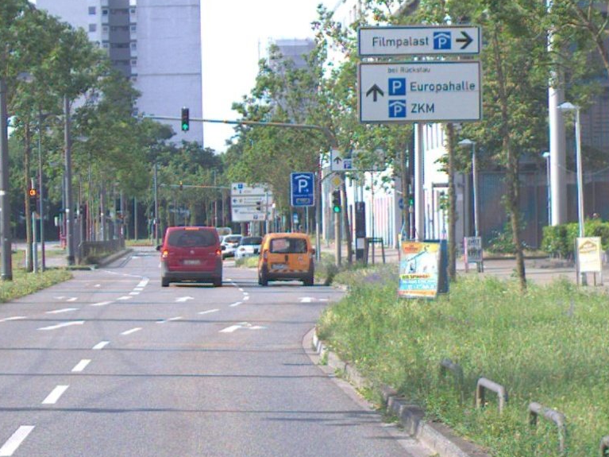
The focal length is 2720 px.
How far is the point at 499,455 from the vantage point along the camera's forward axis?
58.0ft

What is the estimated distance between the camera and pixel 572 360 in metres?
26.1

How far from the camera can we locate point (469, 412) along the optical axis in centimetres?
1996

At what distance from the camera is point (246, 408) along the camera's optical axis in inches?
974

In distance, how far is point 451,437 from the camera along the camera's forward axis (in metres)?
19.9

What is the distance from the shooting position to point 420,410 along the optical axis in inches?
888

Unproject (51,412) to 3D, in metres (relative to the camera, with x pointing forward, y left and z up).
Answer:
(23.77, 2.22, -1.61)

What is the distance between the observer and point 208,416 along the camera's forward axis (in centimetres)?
2345

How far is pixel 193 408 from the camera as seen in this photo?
24757 mm

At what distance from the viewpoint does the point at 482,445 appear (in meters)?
18.4
